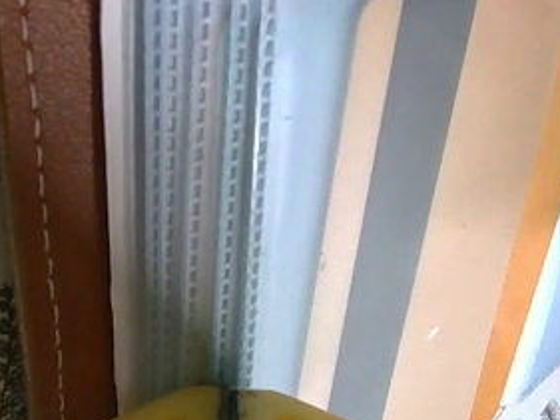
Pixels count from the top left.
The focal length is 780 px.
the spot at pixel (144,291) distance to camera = 8.3 cm
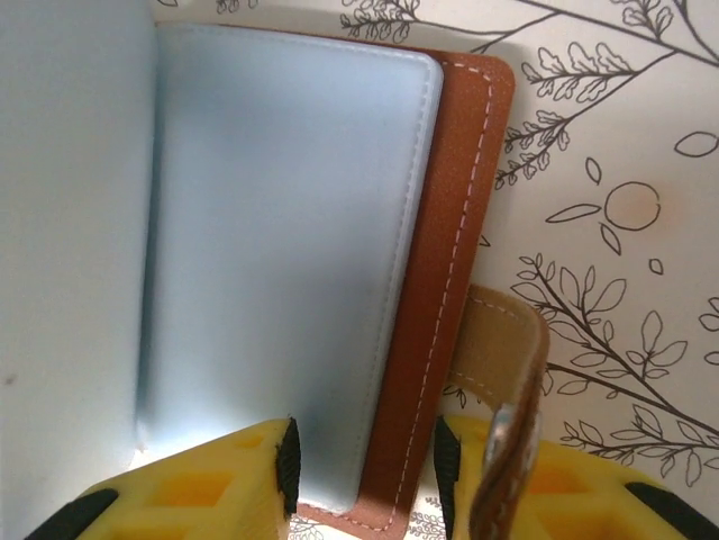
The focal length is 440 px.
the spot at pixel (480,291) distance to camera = 8.7 cm
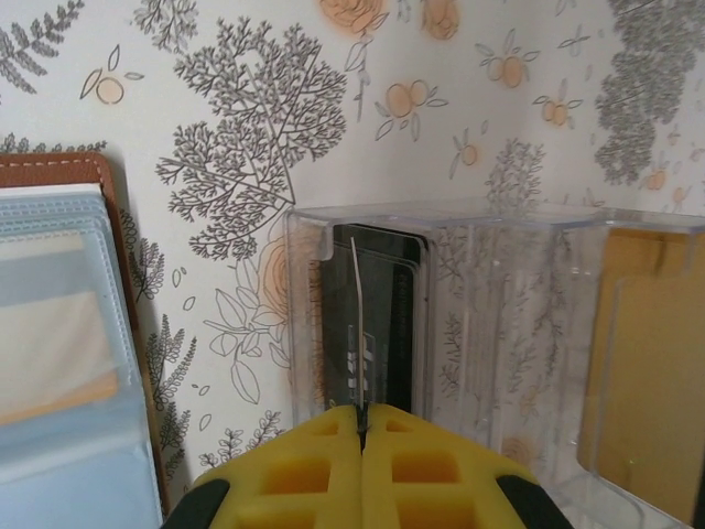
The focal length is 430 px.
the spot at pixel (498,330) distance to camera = 22.0 cm
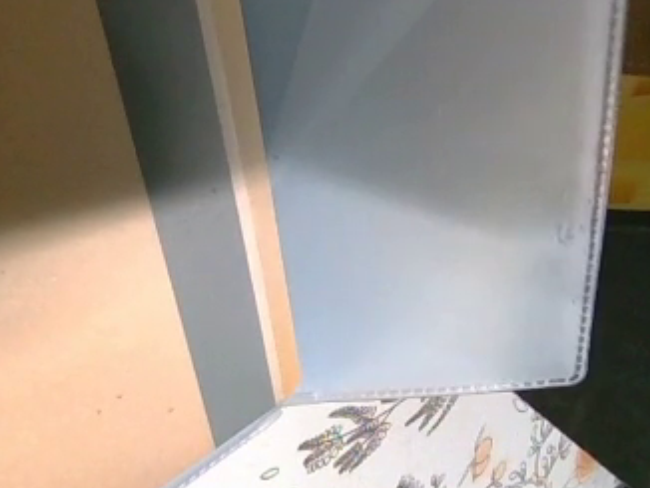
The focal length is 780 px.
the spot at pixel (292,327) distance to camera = 13.0 cm
